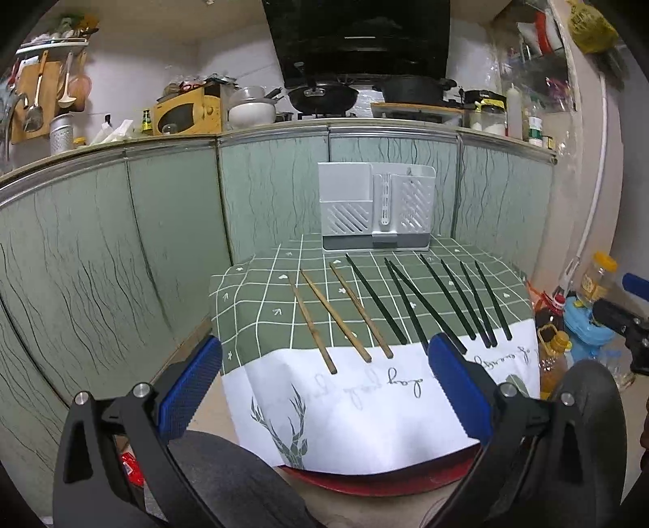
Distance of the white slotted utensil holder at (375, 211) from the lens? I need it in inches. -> Looks like 19 inches.
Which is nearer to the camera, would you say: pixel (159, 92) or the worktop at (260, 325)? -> Should be the worktop at (260, 325).
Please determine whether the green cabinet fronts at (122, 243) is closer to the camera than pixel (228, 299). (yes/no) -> No.
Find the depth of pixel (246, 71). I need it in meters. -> It's 1.15 meters away.
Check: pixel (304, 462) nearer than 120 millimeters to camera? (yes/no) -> No.
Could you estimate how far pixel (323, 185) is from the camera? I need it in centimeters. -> The camera is 48 centimeters from pixel (323, 185).
